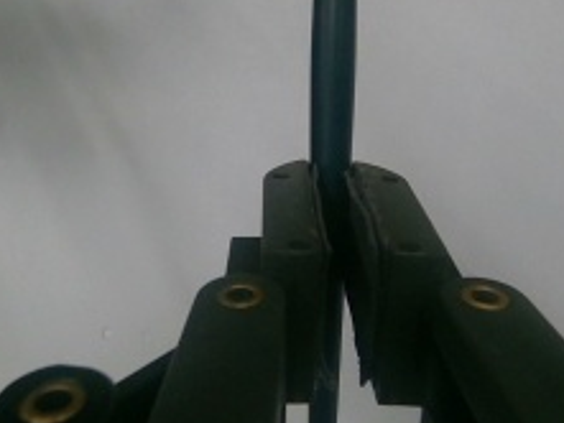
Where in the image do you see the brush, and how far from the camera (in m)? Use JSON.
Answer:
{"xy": [335, 49], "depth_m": 0.081}

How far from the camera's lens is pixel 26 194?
226mm

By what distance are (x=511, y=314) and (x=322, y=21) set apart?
4.8 centimetres

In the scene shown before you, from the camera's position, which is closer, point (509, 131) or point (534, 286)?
point (534, 286)

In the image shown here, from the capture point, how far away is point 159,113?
0.236m

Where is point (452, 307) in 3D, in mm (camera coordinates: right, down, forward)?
(21, 12, 68)

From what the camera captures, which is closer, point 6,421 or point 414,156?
point 6,421

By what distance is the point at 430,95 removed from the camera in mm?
217

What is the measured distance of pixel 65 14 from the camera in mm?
279

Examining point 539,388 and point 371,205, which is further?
point 371,205

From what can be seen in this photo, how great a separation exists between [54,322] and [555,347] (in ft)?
0.577

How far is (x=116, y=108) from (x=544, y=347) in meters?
0.216

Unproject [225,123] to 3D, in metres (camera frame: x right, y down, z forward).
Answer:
(-0.023, -0.036, 0.228)

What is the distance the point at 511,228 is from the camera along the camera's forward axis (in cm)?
18.5

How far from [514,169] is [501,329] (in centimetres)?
14.6

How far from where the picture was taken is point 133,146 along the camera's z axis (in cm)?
22.9

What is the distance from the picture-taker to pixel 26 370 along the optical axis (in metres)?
0.190

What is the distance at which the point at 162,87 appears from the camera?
0.243m
